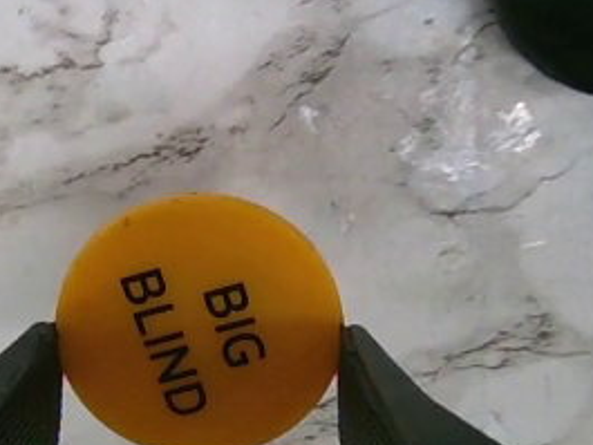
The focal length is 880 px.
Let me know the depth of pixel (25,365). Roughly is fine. 120 millimeters
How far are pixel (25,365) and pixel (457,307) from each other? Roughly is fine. 116 millimeters
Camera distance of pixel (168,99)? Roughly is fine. 181 millimeters
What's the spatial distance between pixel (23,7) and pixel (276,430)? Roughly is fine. 95 millimeters
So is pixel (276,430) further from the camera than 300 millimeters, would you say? no
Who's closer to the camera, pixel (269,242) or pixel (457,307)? pixel (269,242)
